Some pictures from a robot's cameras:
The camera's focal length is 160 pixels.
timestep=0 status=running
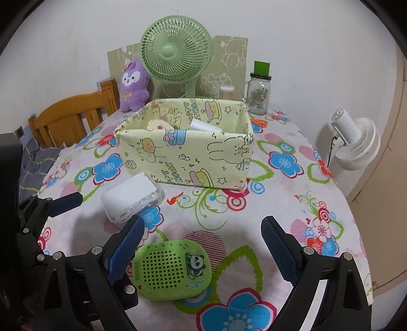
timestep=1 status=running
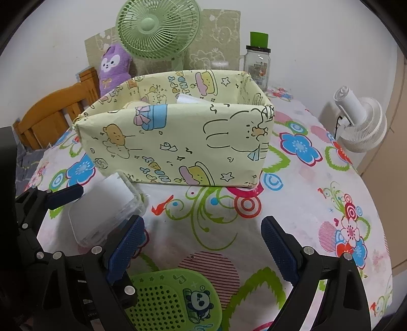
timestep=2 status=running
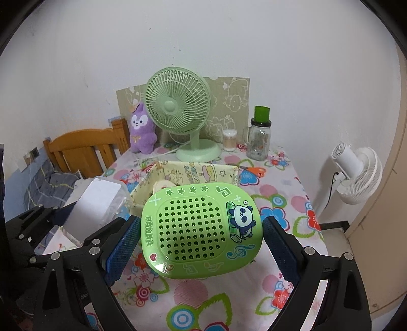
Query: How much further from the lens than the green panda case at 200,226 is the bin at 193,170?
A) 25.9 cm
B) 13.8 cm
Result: A
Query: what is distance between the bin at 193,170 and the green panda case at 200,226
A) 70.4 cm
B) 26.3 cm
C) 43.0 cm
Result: B
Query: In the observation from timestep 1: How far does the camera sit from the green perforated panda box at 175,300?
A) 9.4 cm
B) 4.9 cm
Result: A
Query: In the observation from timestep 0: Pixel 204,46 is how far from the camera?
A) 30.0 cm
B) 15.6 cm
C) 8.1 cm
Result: A
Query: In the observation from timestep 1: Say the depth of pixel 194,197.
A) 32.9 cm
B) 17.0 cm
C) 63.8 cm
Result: B
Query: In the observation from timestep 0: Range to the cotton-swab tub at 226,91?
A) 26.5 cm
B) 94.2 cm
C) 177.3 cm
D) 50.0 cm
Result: D
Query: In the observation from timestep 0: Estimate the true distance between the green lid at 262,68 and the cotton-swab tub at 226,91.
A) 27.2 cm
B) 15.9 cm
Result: B
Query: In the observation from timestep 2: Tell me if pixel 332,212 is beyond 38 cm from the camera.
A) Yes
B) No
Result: A
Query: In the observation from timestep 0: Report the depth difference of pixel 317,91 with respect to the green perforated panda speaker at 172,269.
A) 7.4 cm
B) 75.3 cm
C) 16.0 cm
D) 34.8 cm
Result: D
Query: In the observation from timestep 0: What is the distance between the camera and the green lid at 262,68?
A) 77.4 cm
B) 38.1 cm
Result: B
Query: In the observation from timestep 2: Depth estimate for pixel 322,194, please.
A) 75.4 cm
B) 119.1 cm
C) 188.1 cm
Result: A
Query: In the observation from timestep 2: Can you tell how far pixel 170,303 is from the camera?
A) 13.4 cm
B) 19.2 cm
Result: B
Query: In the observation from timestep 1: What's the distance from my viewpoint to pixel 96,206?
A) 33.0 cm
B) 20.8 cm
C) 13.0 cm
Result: C
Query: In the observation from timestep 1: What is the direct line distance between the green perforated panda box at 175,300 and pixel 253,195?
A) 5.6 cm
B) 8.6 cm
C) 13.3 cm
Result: C
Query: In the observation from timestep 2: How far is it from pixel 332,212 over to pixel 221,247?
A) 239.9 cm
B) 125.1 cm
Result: B
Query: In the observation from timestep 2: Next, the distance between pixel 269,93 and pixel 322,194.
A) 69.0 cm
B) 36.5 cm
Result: A
